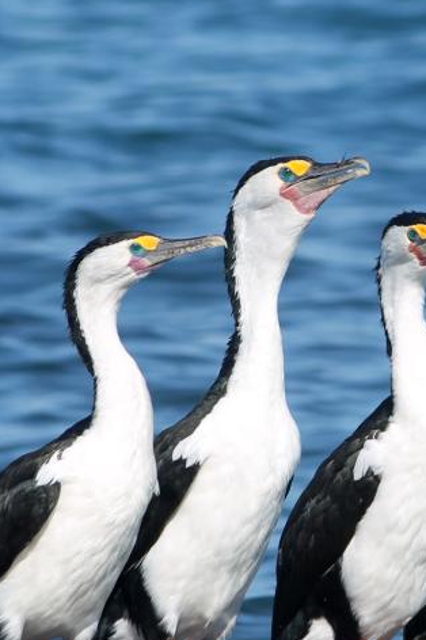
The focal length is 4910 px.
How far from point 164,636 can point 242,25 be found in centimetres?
3977

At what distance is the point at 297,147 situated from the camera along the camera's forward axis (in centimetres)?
4773

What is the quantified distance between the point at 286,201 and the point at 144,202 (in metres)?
25.9

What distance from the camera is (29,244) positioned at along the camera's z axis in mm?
42290

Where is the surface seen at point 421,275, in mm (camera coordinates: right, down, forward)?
(828, -175, 19525)

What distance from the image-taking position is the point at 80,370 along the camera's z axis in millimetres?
36295

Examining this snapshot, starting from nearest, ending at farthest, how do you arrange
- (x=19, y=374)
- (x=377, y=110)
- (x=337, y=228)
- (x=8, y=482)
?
(x=8, y=482)
(x=19, y=374)
(x=337, y=228)
(x=377, y=110)

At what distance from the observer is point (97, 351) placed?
18.0 m

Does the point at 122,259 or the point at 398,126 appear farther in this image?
the point at 398,126

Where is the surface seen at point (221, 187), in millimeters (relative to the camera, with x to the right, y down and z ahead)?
(82, -1233, 45771)

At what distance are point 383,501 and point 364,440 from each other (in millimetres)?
319

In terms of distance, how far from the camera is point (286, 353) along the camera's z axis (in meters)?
35.8

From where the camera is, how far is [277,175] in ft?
63.4

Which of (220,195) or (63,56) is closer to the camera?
(220,195)

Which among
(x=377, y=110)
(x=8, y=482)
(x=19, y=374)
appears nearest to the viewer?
(x=8, y=482)

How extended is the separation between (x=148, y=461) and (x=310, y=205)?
2.31 meters

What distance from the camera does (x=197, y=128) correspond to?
164 ft

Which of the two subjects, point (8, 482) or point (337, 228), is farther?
point (337, 228)

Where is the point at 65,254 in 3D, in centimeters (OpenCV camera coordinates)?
(-126, -56, 4191)

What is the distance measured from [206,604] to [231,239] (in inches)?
67.8

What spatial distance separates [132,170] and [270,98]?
4778 mm

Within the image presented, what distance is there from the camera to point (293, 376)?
3466 centimetres

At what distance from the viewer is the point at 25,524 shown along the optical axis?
684 inches
